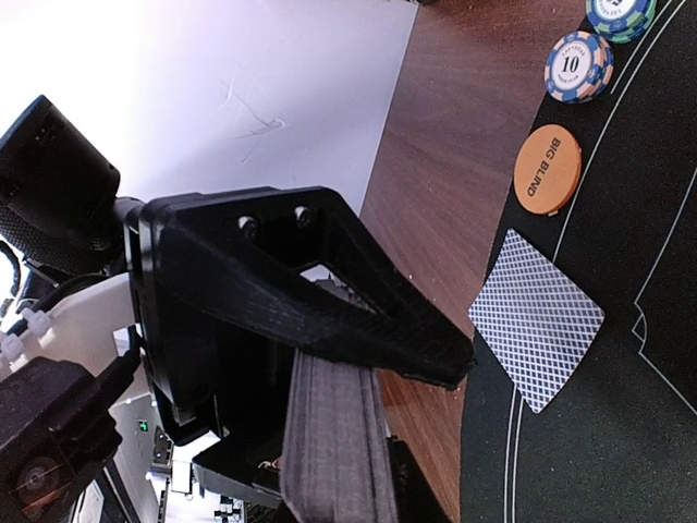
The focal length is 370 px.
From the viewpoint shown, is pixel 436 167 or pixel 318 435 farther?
pixel 436 167

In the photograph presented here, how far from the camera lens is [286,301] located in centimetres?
7.8

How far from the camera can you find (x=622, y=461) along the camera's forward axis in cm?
10.4

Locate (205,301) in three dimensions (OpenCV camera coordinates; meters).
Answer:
(-0.036, 0.010, 0.085)

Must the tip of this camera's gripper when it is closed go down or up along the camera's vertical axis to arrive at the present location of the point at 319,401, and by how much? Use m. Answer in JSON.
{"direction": "up", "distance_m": 0.025}

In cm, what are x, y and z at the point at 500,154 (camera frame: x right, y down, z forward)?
(9.5, -6.7, 22.0)

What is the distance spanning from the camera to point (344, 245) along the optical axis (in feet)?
0.370

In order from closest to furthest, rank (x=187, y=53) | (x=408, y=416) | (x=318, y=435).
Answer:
1. (x=318, y=435)
2. (x=408, y=416)
3. (x=187, y=53)

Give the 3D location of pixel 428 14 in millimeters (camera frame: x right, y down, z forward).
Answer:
(85, -276, 351)

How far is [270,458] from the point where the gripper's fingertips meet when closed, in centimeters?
4.7

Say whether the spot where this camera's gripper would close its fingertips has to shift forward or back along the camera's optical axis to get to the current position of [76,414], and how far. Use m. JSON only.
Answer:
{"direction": "back", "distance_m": 0.023}

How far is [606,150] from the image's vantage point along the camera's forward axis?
13.7 cm

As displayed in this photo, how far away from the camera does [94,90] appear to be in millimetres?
395

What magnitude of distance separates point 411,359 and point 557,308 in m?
0.117

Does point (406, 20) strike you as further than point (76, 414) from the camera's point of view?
Yes

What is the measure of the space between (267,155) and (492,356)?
1.382 feet

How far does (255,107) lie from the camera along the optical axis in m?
0.466

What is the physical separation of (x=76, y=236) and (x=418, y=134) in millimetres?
306

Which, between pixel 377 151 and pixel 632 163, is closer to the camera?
pixel 632 163

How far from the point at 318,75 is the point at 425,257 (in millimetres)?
303

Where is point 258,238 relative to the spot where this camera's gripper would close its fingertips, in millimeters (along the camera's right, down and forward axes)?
(-28, -60, 9)

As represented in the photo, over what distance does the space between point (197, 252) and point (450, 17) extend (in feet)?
1.137

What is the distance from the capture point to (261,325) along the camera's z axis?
8.2 centimetres

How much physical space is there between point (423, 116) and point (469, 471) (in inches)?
12.20

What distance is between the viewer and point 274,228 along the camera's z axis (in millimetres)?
106

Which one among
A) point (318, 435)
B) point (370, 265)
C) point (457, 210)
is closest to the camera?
point (318, 435)

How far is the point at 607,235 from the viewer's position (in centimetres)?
13.5
